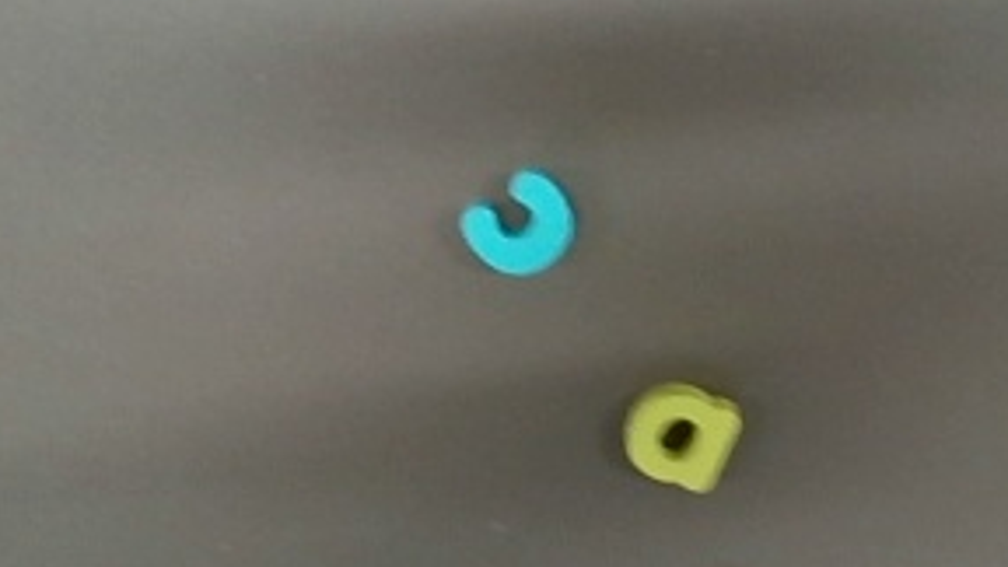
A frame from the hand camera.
How wide is the yellow letter near (684, 432) from the gripper's point of view (centimetres)? Leave out the unit.
=> 2.8
